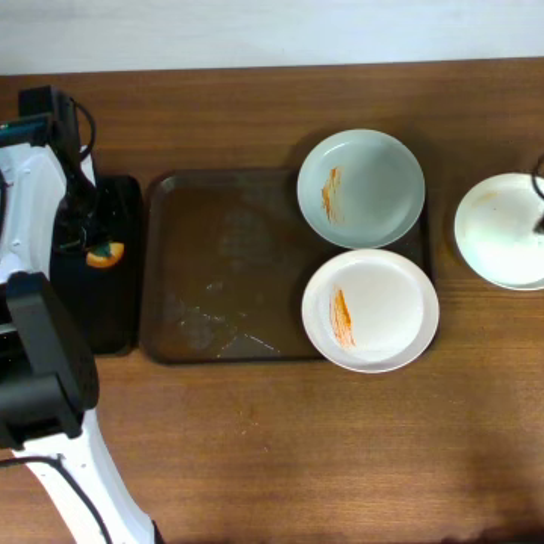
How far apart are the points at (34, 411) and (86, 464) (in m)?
0.076
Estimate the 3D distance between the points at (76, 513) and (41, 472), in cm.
5.6
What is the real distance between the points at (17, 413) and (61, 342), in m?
0.070
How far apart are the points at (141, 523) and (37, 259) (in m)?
0.287
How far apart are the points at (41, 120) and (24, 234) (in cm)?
15.9
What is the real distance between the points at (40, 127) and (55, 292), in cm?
20.5
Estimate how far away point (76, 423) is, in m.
0.548
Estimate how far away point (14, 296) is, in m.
0.502
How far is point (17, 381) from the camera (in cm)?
52.7
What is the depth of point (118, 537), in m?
0.633
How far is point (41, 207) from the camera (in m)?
0.602
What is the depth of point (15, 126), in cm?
65.7
